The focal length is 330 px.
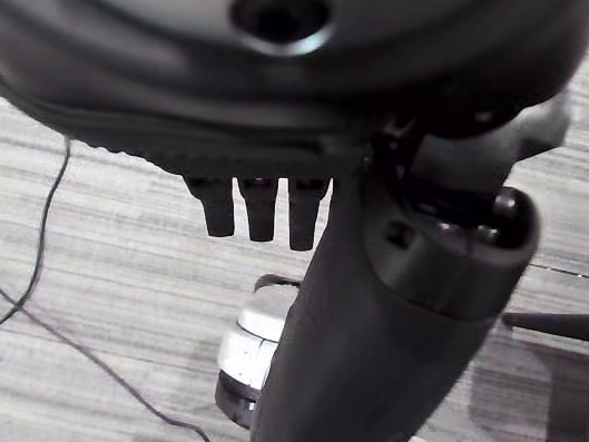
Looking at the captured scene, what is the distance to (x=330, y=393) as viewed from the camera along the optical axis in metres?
0.090

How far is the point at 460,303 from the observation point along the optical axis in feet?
0.218

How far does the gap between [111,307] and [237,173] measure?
61.6cm

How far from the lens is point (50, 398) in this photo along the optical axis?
53.6 centimetres

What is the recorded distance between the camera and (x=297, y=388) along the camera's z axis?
0.328 feet

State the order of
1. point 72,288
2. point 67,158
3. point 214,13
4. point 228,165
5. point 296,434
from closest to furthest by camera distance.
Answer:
point 214,13 → point 228,165 → point 296,434 → point 72,288 → point 67,158

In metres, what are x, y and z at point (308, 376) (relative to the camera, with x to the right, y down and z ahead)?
(0.004, 0.045, 0.094)

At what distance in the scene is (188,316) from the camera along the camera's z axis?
583 mm

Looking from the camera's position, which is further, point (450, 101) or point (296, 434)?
point (296, 434)

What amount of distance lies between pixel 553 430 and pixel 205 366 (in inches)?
24.94

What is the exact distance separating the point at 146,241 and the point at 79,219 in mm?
129

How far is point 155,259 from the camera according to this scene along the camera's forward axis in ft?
1.991

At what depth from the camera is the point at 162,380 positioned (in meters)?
0.553

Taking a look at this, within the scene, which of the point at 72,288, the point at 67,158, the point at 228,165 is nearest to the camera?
the point at 228,165

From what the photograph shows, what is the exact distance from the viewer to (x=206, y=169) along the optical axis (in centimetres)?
7.2

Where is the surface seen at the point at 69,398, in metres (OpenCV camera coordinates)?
(-0.376, 0.296, 0.538)

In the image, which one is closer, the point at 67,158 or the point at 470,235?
the point at 470,235

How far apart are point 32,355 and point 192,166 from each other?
2.243 ft

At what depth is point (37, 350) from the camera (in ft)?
1.821

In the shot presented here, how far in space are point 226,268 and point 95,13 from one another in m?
0.584

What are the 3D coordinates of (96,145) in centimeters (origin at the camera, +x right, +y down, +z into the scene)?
(-3.6, -1.3, 6.2)

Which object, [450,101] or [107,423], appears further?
[107,423]

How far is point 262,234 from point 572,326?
51.6 cm
